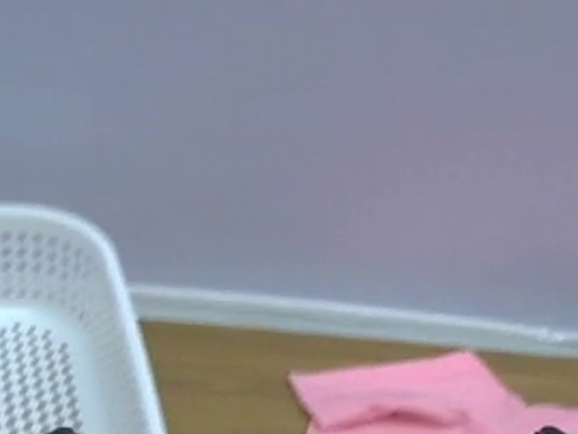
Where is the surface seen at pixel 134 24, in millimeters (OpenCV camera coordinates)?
(-108, -133, 626)

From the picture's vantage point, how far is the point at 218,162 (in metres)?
0.685

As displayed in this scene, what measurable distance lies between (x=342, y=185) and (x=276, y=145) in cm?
6.5

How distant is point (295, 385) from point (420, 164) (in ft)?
0.672

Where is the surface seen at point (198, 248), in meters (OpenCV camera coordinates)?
(-0.076, 0.028, 0.730)

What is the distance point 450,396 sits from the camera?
673mm

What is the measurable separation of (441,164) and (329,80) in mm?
116

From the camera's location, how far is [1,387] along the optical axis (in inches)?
23.84

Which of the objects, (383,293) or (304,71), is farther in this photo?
(383,293)

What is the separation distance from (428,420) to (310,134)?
0.243 m

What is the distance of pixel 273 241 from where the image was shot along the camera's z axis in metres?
0.727

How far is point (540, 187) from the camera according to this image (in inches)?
27.72

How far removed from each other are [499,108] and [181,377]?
32.4cm

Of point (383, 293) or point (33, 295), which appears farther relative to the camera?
point (383, 293)

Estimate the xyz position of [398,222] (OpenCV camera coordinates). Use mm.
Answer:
(94, 6, 720)

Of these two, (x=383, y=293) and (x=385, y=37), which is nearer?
(x=385, y=37)

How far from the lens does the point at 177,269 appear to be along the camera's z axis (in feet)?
2.429

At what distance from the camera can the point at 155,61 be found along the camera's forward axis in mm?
641

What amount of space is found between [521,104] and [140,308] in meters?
0.352

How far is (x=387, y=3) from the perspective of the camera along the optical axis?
62.0 cm

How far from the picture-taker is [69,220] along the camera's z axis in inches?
25.56
